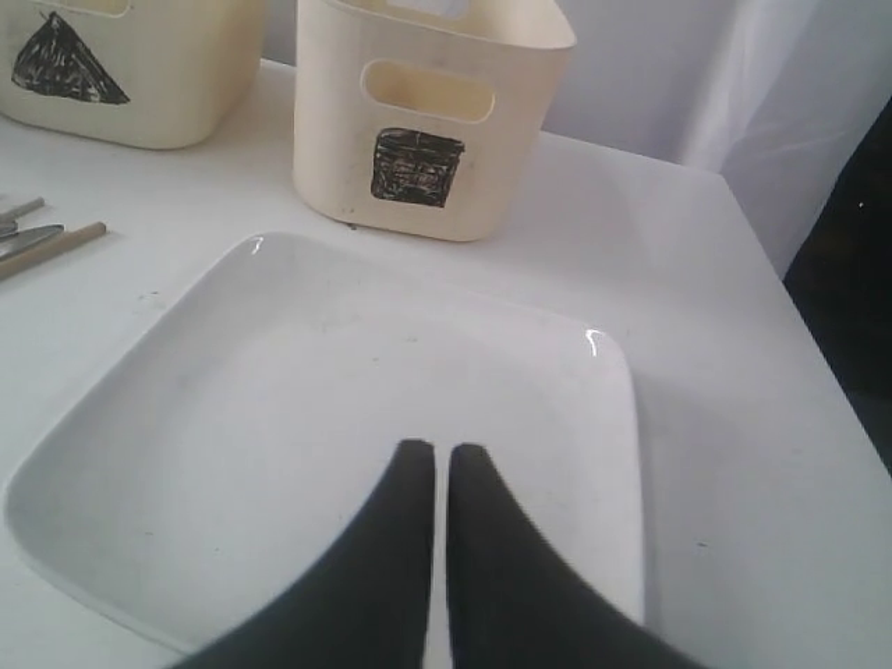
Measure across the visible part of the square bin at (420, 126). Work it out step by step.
Physical size ~ 16.1 cm
Edges: (294, 121), (542, 121)
Size in pixels = 542 - 294 = 248 px
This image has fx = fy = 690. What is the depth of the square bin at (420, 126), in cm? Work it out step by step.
Depth = focal length * physical size / size in pixels = 690 * 16.1 / 248 = 44.8 cm
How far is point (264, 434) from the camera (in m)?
0.320
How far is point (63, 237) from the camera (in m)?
0.395
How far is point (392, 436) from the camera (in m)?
0.335
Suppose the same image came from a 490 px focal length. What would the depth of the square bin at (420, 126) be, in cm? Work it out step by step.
Depth = focal length * physical size / size in pixels = 490 * 16.1 / 248 = 31.8 cm
